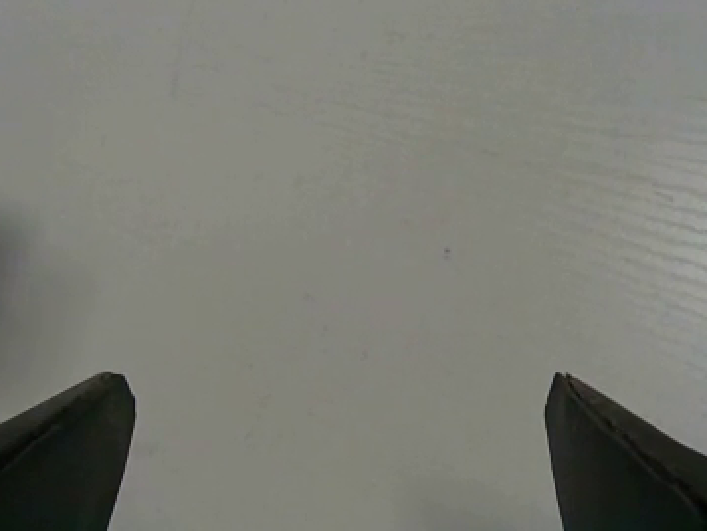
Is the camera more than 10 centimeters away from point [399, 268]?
yes
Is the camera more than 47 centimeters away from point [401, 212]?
no
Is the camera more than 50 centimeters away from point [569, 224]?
no
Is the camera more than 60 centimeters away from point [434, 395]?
no
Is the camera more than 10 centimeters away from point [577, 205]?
yes
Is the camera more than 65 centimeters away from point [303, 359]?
no
